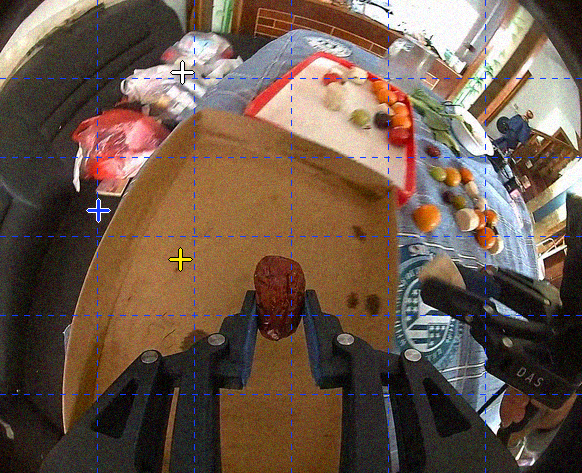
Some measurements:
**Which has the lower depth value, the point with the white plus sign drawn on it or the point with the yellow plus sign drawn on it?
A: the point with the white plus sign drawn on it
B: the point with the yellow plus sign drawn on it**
B

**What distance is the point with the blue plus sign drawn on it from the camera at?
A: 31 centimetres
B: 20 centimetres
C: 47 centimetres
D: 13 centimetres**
C

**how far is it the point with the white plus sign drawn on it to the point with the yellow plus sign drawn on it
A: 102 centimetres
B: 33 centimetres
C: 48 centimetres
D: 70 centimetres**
D

